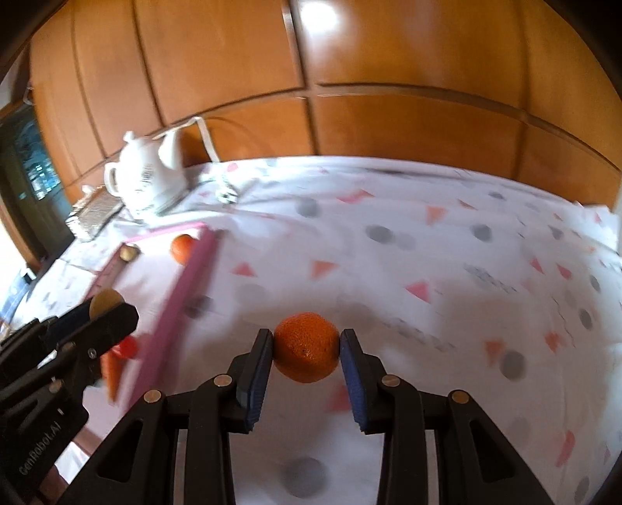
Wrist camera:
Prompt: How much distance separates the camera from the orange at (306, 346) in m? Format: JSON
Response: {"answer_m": 0.11}

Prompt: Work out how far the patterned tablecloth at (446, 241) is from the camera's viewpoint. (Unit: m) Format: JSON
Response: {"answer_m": 0.25}

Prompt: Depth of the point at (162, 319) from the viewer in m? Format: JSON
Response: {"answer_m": 0.19}

